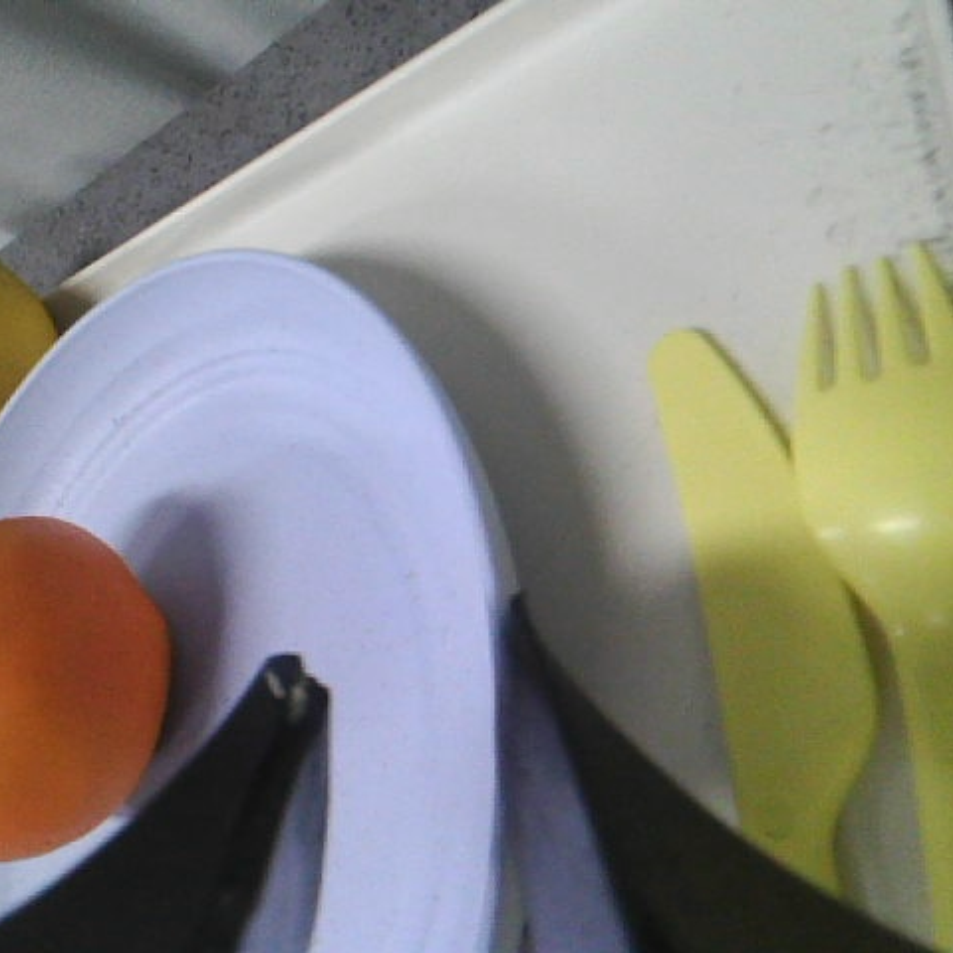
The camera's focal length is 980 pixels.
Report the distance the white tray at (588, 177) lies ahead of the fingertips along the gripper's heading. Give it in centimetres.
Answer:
The white tray at (588, 177): 10.5 centimetres.
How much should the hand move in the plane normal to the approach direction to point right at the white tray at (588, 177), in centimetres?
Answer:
Move the gripper 3.7 centimetres to the right and 5.4 centimetres up.
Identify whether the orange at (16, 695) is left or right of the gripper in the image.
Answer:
Left, I think.
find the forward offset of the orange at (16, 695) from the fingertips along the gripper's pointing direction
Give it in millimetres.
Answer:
59 millimetres.
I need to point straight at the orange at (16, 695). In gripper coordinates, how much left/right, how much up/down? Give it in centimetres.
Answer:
The in-plane displacement from the gripper axis to the orange at (16, 695) amounts to 7.3 centimetres to the left and 3.7 centimetres down.
